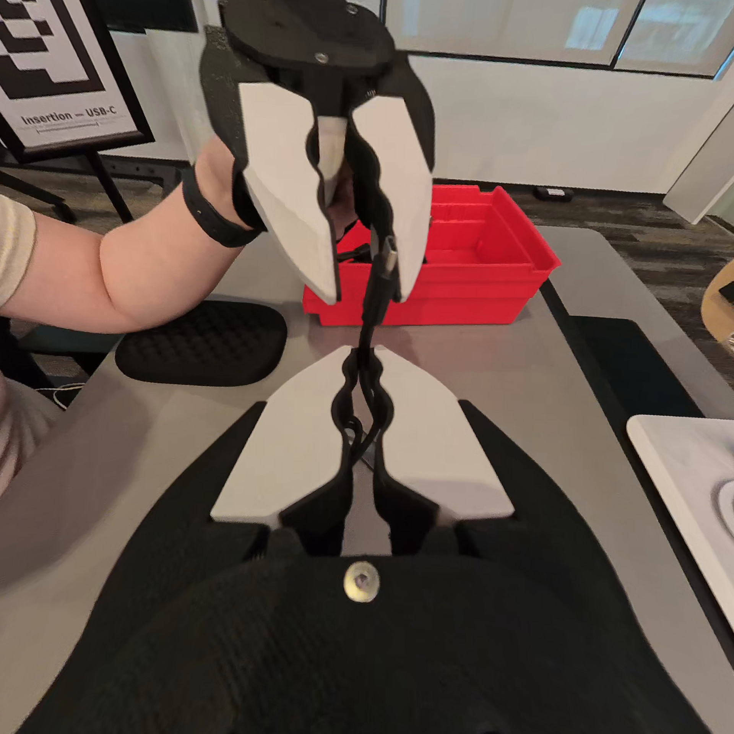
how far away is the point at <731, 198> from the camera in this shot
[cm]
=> 237.2 cm
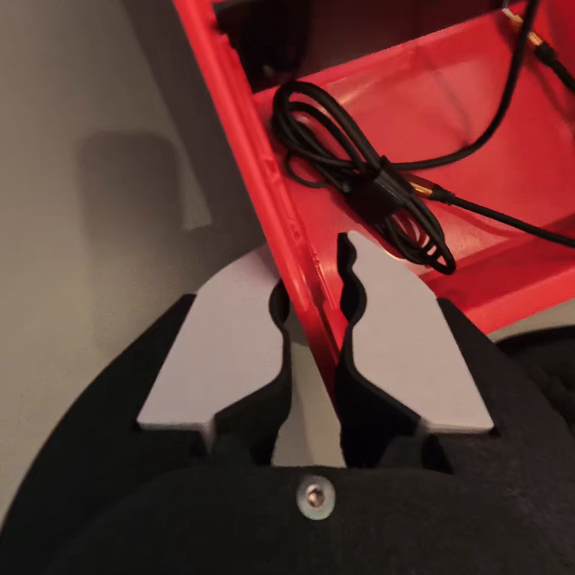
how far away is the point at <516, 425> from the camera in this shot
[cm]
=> 6.1 cm
